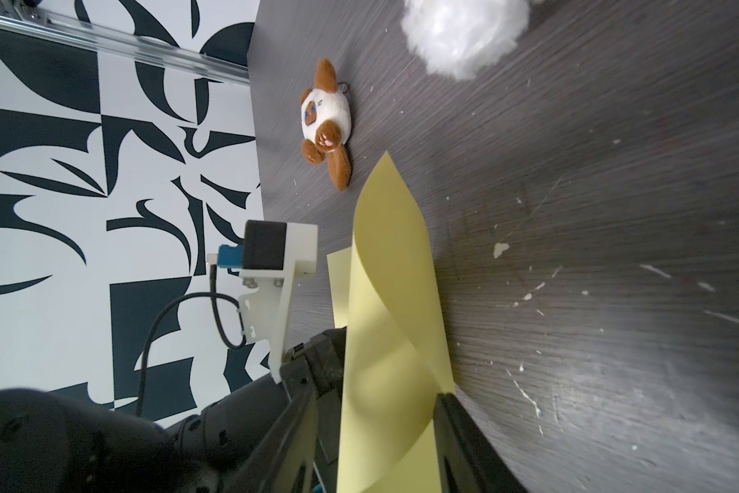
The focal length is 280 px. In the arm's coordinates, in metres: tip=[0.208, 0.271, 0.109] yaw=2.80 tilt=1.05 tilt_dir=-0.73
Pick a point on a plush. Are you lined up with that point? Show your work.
Plush: at (324, 101)
Where the gripper would land if it went straight down: (539, 339)
Gap right in the picture ~ -0.197 m
Gap up in the picture ~ 0.160 m
Picture right, in the arm's axes = (cos(yaw), sin(yaw)) = (cos(2.80), sin(2.80)) = (-0.942, 0.335)
Picture up, in the arm's axes = (-sin(yaw), cos(yaw)) = (-0.335, -0.942)
Move = gap right * picture right + gap up * picture up = -0.197 * (-0.942, 0.335) + 0.160 * (-0.335, -0.942) = (0.132, -0.217) m
New position = tip + move = (0.208, 0.271) + (0.132, -0.217) = (0.340, 0.054) m
Distance to move = sqrt(0.132**2 + (-0.217)**2) = 0.254 m
Lined up (within 0.02 m)? 0.254 >= 0.02, so no
